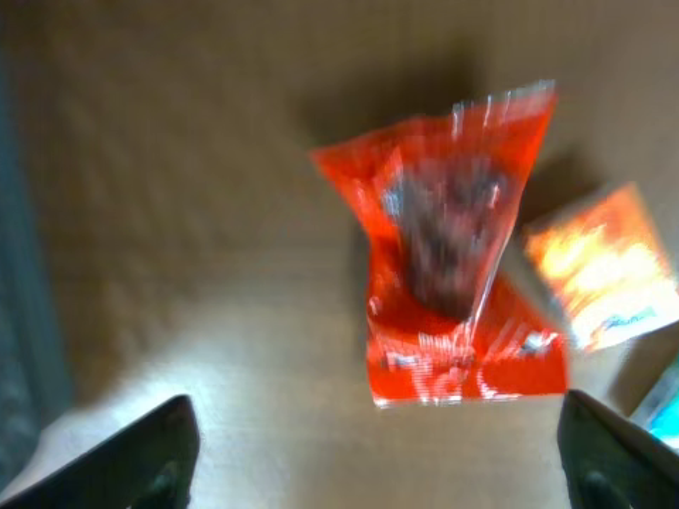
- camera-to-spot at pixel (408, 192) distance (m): 0.220
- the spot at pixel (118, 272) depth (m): 0.317
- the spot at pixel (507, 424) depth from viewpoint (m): 0.282
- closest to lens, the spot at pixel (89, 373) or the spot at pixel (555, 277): spot at pixel (555, 277)
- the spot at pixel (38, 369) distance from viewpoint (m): 0.321
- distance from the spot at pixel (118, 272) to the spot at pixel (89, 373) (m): 0.088
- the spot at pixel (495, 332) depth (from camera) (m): 0.219
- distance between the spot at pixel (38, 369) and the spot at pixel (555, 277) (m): 0.329
